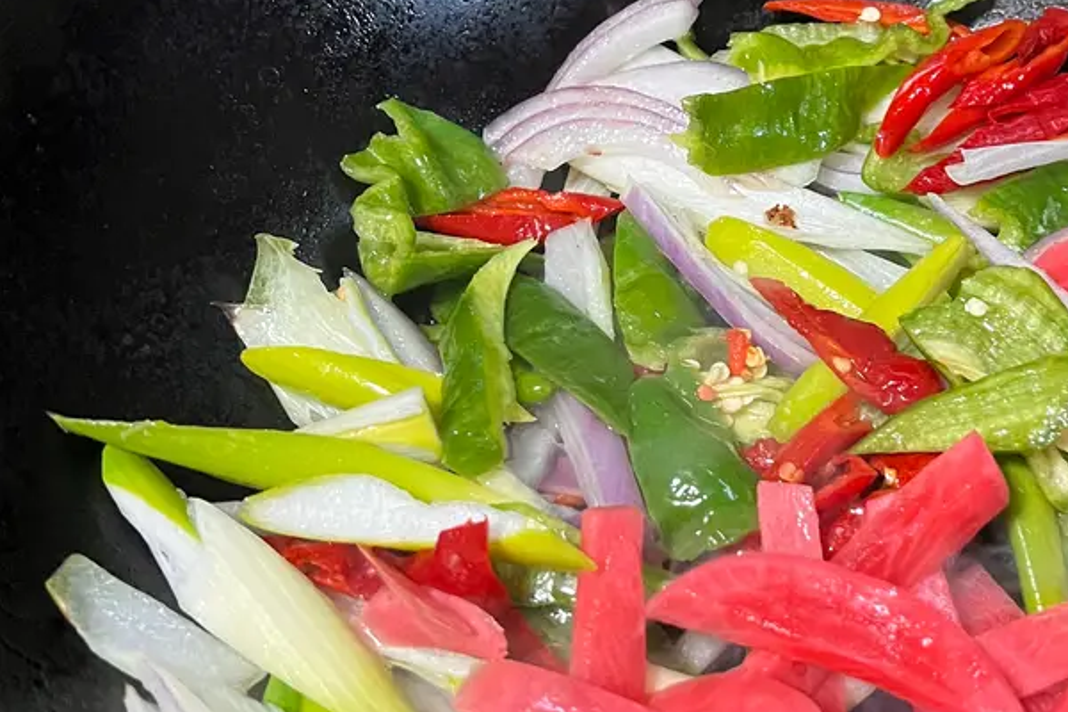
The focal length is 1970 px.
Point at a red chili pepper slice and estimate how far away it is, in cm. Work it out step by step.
Location: (520, 216)
Edges: (420, 226), (620, 203)
Size in the image = sqrt((620 - 420)^2 + (226 - 203)^2) = 201 px
Actual size ≈ 3.7 cm
Distance = focal length * actual size / size in the image = 1970 * 3.7 / 201 = 36.3 cm
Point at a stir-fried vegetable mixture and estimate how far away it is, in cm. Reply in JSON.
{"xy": [732, 542], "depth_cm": 32.6}
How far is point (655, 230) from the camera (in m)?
0.361
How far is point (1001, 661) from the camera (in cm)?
31.5
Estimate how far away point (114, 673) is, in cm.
30.2
